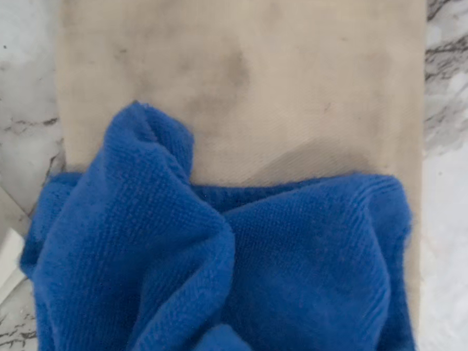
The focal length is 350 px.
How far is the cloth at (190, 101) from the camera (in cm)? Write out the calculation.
Physical size ~ 13.5 cm
Edges: (57, 97), (422, 109)
Apparent size = sqrt((422 - 57)**2 + (109 - 97)**2) = 365 px
Distance = focal length * physical size / apparent size = 350 * 13.5 / 365 = 12.9 cm
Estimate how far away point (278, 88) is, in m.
0.126
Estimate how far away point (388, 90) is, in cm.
12.9
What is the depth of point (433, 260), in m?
0.137
